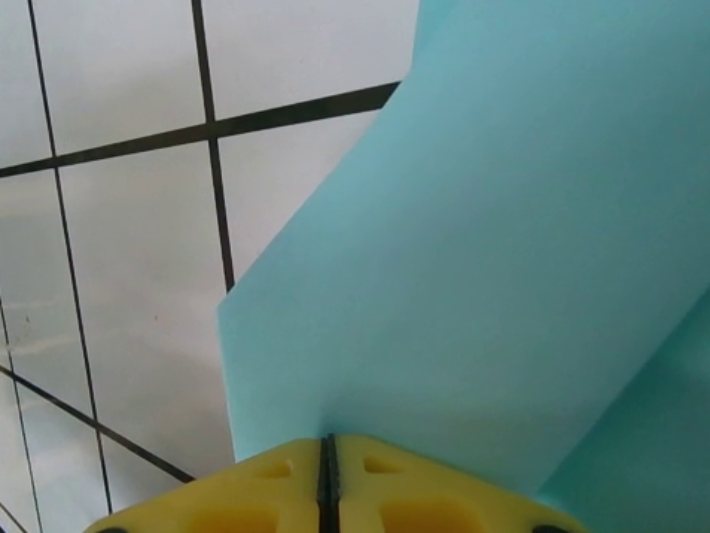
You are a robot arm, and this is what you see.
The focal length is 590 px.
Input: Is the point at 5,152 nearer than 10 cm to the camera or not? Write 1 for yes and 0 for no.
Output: 0
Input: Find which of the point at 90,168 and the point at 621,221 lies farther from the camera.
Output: The point at 90,168
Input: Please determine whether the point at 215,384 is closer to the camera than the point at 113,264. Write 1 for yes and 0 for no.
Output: 1
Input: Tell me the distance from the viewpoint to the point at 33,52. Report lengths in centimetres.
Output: 20 cm
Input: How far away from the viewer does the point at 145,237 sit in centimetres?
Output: 17 cm
